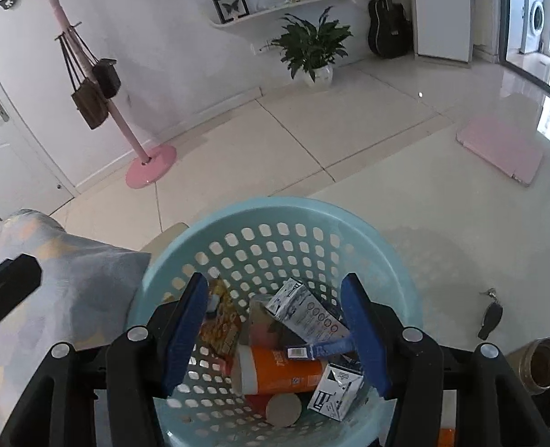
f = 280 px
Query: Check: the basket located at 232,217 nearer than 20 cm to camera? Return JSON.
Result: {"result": false}
